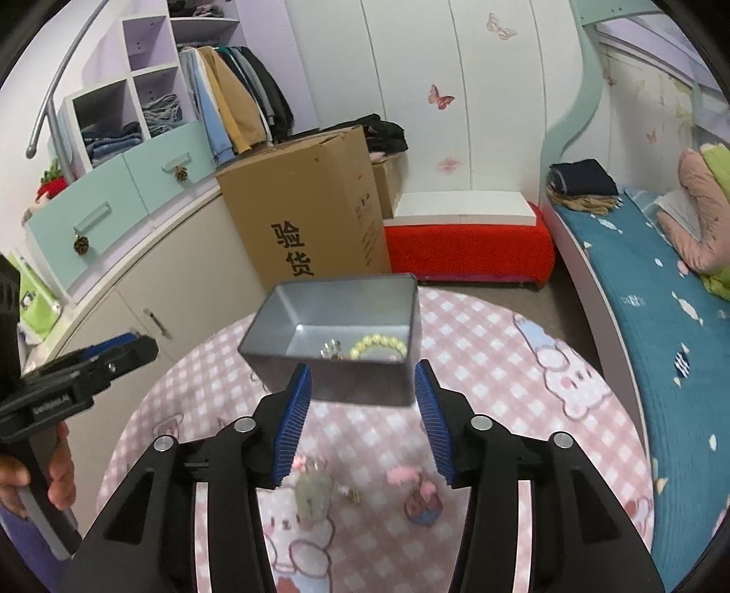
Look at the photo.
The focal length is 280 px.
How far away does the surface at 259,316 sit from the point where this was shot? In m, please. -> 0.252 meters from the camera.
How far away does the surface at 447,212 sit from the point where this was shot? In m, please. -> 1.147 meters from the camera.
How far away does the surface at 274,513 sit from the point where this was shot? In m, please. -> 0.171 meters from the camera.
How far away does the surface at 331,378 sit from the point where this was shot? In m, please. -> 0.211 meters from the camera.
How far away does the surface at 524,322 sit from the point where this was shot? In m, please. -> 0.258 meters from the camera.
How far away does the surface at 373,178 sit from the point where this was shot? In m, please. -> 1.002 meters from the camera.
